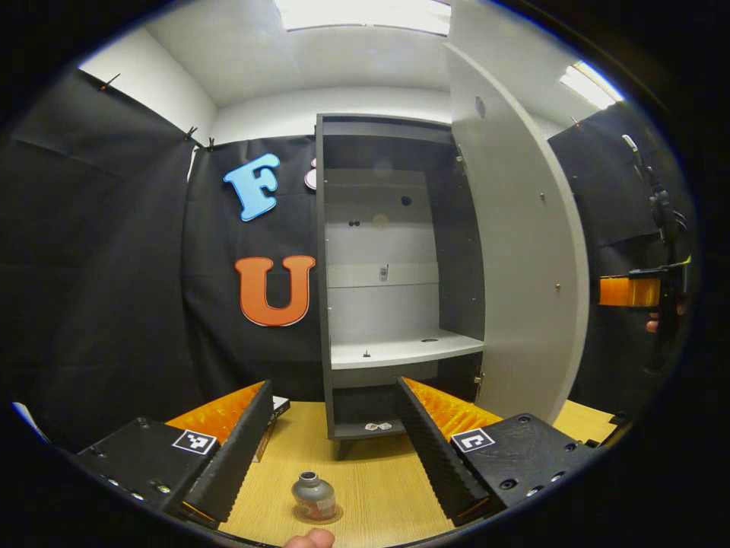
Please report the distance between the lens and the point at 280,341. approx. 845mm
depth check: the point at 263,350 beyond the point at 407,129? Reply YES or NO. YES
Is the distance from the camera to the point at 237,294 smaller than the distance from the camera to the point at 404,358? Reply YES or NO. NO
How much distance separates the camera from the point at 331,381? approx. 437mm
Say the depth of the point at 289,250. approx. 919mm
